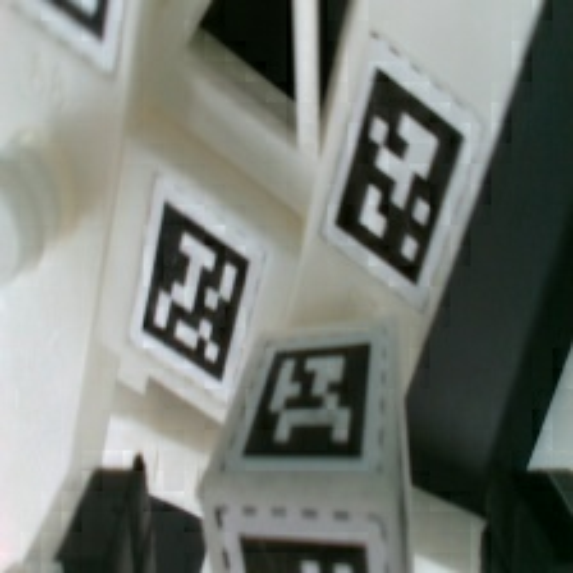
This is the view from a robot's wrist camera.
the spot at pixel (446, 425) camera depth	8.4 inches
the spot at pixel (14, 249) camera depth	2.9 inches
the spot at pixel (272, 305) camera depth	3.6 inches
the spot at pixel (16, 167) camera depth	3.1 inches
